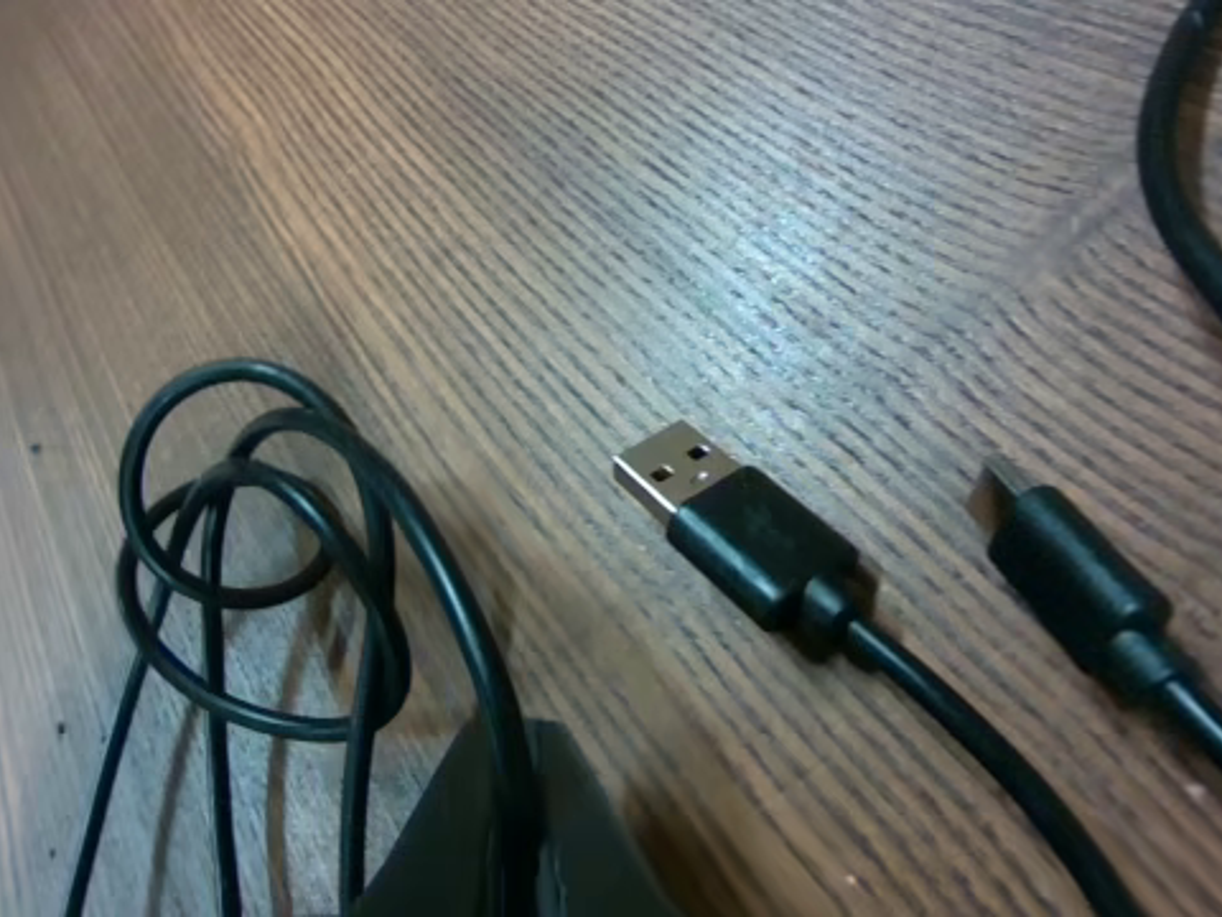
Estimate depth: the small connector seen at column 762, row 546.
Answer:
9.9 centimeters
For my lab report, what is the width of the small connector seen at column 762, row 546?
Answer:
1.4 centimeters
